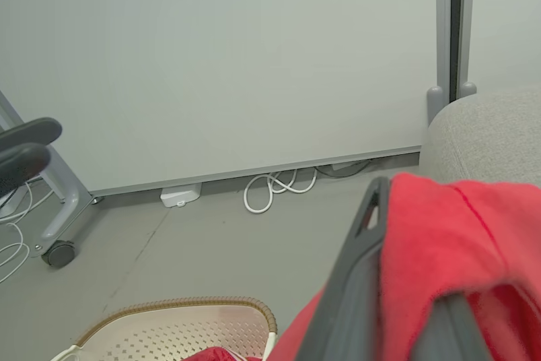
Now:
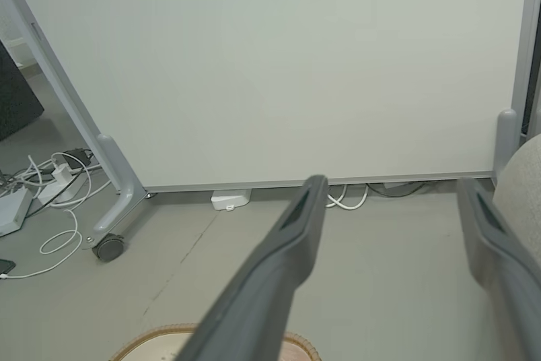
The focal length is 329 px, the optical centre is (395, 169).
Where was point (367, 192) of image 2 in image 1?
[316, 175]
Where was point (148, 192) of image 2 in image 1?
[94, 197]
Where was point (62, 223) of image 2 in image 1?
[6, 237]
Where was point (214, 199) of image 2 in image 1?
[163, 197]
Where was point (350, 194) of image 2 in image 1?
[300, 179]
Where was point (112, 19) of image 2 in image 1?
[38, 23]
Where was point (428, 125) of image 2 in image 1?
[364, 106]
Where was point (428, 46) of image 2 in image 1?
[354, 32]
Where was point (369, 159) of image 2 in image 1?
[313, 144]
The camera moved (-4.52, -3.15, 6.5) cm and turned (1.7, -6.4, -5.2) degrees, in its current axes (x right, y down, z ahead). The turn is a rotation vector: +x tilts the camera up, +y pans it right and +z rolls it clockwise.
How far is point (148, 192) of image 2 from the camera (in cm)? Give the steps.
In image 1: (94, 197)
Lens distortion: too large to triangulate
Depth ~ 88.4 cm
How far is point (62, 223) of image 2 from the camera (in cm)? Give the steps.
In image 1: (6, 237)
Lens distortion: too large to triangulate
Depth ~ 89.5 cm
